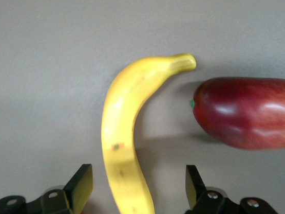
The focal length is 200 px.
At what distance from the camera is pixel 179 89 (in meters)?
0.212

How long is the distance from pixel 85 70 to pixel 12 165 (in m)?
0.148

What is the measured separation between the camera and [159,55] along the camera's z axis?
8.31 inches

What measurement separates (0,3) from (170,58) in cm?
20.1

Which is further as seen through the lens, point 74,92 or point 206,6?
point 74,92

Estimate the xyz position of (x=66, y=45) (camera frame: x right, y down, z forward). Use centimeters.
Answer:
(-8.4, -6.8, 22.2)

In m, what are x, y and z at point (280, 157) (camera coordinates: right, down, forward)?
(0.147, 0.054, 0.205)

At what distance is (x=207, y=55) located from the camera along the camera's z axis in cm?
20.4

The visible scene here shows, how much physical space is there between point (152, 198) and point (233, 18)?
0.214 metres

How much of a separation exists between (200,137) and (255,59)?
0.325ft

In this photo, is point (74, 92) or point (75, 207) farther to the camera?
point (74, 92)

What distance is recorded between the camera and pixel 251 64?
0.651 feet

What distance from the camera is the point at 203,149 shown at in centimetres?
21.6

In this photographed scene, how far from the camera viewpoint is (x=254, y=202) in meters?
0.099

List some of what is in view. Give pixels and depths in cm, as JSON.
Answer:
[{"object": "banana", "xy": [121, 142], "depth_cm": 19.0}]

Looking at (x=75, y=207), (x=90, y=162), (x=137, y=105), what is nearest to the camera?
(x=75, y=207)

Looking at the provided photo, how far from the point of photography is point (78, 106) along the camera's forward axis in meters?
0.229

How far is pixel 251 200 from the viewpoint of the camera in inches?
3.98
